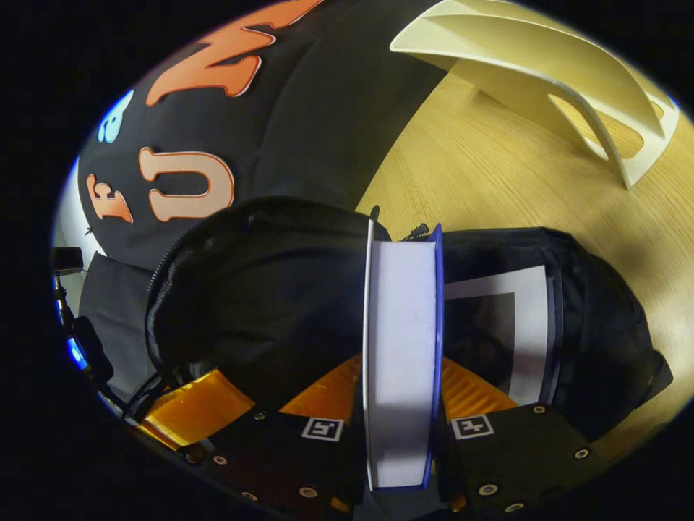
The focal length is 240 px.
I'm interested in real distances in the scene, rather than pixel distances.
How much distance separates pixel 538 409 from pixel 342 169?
24.80 inches

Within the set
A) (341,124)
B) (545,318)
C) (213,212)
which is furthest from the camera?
(213,212)

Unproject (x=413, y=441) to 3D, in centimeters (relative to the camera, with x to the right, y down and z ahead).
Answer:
(2.7, 10.4, 8.0)

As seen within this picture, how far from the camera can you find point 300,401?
87mm

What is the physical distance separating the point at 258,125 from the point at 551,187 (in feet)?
1.76

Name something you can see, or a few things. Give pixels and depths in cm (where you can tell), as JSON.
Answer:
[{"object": "thick book", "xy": [401, 318], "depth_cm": 10.5}, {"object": "table", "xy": [506, 188], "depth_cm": 20.1}, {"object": "bookshelf", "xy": [541, 66]}]

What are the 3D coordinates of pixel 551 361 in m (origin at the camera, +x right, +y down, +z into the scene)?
(0.147, 0.087, 0.106)

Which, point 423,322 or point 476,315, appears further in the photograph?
point 476,315

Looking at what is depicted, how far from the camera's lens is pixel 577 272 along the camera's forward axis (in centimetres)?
10.6

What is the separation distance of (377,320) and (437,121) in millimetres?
435

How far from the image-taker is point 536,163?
0.521 feet

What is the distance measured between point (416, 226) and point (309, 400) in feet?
1.14

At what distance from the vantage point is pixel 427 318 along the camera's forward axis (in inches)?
4.05

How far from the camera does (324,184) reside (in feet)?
2.00

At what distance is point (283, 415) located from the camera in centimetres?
7.0

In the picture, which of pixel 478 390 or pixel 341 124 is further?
pixel 341 124

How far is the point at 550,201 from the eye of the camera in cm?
14.7

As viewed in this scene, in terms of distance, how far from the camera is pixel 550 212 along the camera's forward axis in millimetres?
148
